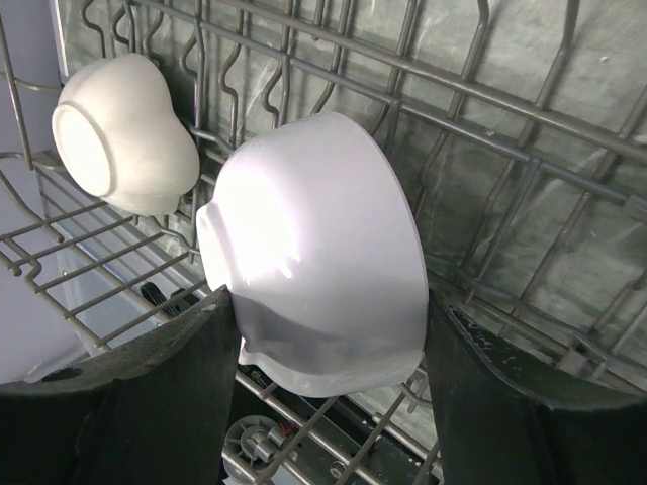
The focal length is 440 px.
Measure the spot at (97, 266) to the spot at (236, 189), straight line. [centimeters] As the crow flies, the spot at (97, 266) to the spot at (236, 189) is 20.7 cm.
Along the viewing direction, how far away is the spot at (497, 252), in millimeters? Along the camera's viewing axis, the spot at (497, 252) is 185 mm out.
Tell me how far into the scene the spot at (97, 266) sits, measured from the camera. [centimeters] Measured from the camera, the spot at (97, 266) is 30.2 cm away.
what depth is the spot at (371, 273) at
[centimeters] The range from the camera to the spot at (371, 273) is 12.4 cm.
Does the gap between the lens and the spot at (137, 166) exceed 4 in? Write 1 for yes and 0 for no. 1
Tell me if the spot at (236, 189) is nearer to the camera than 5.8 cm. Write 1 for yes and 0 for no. 0
